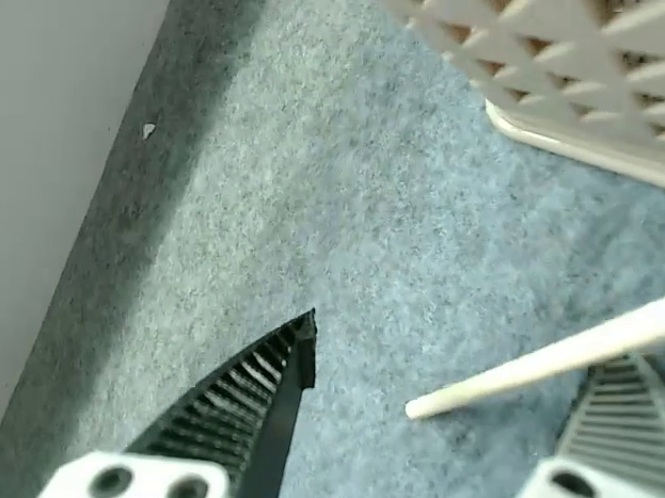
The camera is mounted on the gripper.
- Verify: the chopstick located at (545, 363) has smaller depth from the camera than the spot at (243, 30). True or false?
- true
- Verify: the spot at (375, 359) has smaller depth from the camera than the spot at (145, 122). True or false?
- true
- Verify: the spot at (426, 408) has smaller depth from the camera than the spot at (3, 298). True or false?
- true
- Verify: the spot at (128, 478) has smaller depth from the camera than the spot at (542, 359). True or false?
- true
